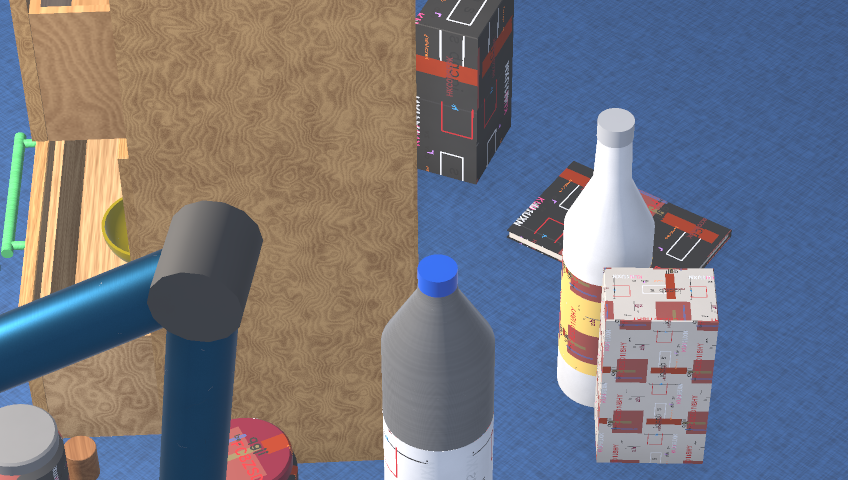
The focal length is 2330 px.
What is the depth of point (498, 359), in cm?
209.8
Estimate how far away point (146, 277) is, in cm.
127.0
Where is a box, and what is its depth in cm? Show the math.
Position in the image: (655, 364)
Edges: (597, 362), (712, 369)
Size in pixels = sqrt((712 - 597)^2 + (369 - 362)^2) = 115 px
True size: about 9.5 cm
Depth = focal length * true size / size in pixels = 2330 * 9.5 / 115 = 192.5 cm
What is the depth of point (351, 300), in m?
1.877
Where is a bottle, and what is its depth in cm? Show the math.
Position in the image: (438, 382)
Edges: (382, 367), (494, 367)
Size in pixels = 494 - 382 = 112 px
True size: about 8.6 cm
Depth = focal length * true size / size in pixels = 2330 * 8.6 / 112 = 178.9 cm
